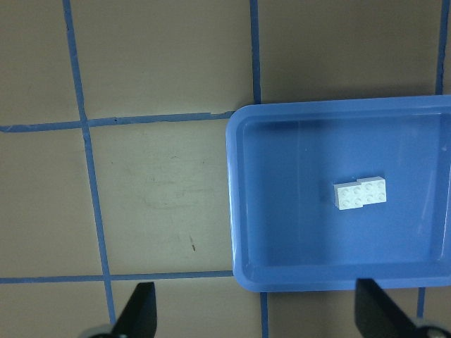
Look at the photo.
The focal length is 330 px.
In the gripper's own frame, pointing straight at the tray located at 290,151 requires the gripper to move up.
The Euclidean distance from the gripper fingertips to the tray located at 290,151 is 31.5 centimeters.
